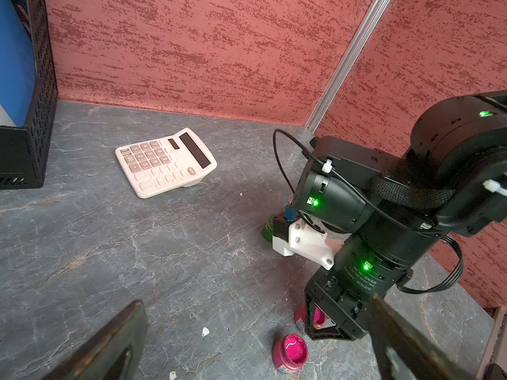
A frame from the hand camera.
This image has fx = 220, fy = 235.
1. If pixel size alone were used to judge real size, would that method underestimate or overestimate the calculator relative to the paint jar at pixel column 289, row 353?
underestimate
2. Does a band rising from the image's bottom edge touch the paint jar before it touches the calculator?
yes
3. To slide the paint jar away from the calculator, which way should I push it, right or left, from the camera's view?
right
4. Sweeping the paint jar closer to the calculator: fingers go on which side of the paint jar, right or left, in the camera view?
right
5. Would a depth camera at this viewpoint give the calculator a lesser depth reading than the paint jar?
no
